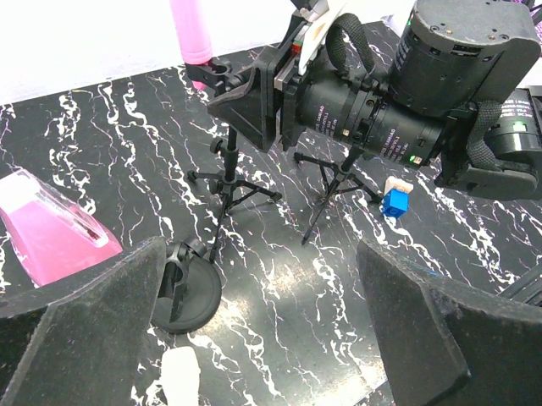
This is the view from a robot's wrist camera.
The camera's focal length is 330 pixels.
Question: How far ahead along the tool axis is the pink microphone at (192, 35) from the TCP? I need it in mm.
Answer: 242 millimeters

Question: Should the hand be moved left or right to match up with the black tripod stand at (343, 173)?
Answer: right

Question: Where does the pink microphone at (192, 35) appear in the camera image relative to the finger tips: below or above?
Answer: above

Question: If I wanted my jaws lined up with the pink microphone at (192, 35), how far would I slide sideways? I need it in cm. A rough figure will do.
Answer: left 7 centimeters

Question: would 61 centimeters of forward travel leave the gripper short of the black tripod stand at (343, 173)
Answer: no

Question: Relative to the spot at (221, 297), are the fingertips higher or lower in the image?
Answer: higher

